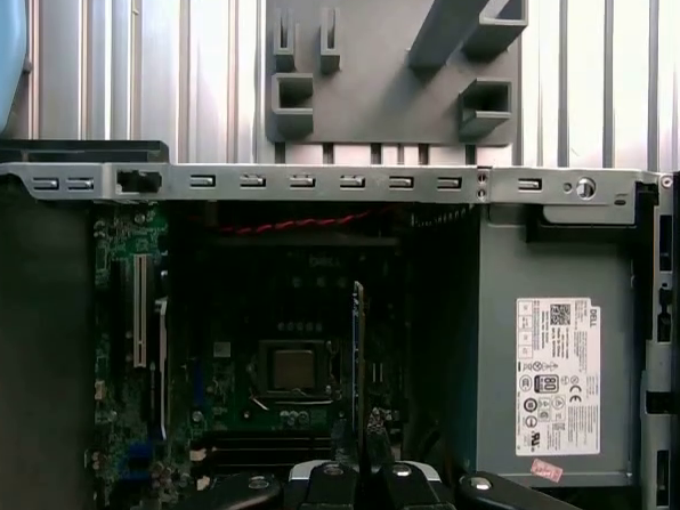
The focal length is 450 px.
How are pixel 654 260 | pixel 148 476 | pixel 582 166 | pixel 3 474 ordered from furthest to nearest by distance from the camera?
pixel 582 166 → pixel 148 476 → pixel 3 474 → pixel 654 260

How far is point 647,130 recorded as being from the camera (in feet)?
1.270

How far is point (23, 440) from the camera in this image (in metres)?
0.268

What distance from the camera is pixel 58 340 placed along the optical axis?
30.4cm

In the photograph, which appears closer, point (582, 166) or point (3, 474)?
point (3, 474)

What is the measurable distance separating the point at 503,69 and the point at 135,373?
0.386m

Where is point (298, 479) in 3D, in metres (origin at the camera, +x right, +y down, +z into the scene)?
(-0.010, 0.056, 0.111)

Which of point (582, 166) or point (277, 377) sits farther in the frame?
point (582, 166)

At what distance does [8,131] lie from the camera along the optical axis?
343mm

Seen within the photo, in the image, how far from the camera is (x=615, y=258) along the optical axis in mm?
223

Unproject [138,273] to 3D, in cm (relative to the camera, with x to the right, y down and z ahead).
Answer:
(-15.3, 1.4, 33.9)

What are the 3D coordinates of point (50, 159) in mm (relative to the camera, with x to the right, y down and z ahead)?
(-140, -46, 214)

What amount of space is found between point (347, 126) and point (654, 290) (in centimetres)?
24.2

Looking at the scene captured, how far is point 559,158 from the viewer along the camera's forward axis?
383mm

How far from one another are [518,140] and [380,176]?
22.9 cm

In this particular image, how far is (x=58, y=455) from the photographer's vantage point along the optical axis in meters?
0.303

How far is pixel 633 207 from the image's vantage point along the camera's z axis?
0.697 feet

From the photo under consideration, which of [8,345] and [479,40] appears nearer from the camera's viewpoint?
[8,345]

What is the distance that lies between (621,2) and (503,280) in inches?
12.72

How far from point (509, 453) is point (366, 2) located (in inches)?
13.48

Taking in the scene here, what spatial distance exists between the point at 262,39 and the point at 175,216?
0.173 metres

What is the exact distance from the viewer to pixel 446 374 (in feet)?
0.903

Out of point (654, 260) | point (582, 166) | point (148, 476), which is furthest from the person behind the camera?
point (582, 166)
